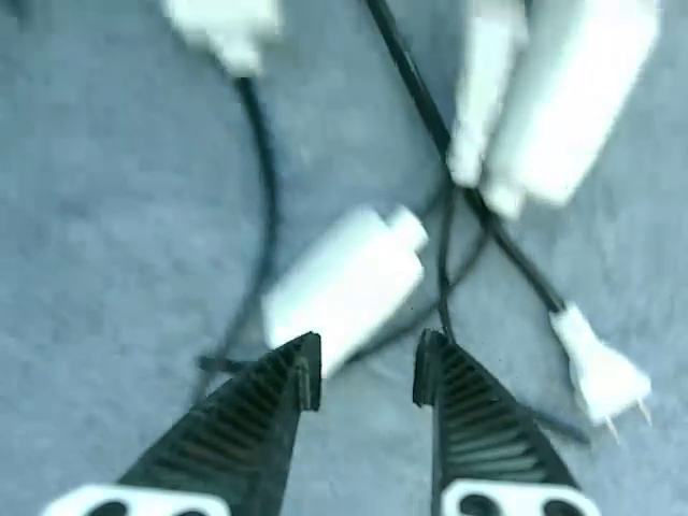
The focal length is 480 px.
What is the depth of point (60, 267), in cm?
16.6
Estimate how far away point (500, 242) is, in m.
0.168
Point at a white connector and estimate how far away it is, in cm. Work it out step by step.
Position in the image: (610, 386)
Endpoints: (567, 305), (625, 411)
Apparent span = sqrt((625 - 567)**2 + (411 - 305)**2) = 121 px
True span ~ 4.4 cm
Depth = focal length * true span / apparent span = 480 * 4.4 / 121 = 17.5 cm
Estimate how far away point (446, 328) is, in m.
0.178
